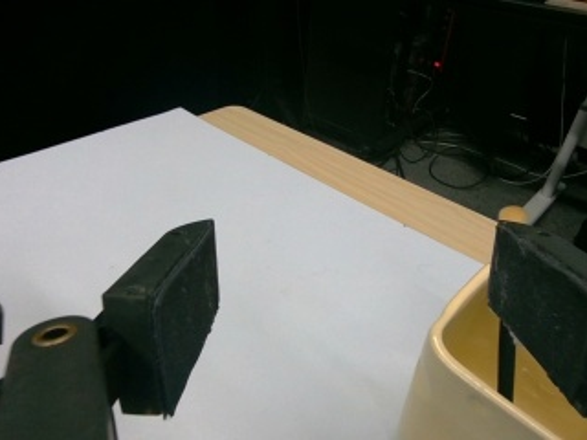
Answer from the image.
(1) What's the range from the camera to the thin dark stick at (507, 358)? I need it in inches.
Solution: 7 in, roughly.
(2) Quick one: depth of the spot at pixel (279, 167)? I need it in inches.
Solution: Approximately 19 in.
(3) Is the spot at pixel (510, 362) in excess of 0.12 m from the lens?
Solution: Yes
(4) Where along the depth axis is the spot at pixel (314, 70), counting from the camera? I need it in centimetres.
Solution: Somewhere near 158 cm.
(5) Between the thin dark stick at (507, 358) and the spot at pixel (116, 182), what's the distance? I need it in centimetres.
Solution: Around 41 cm.
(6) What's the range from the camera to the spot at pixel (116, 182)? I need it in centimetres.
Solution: It's about 45 cm away.
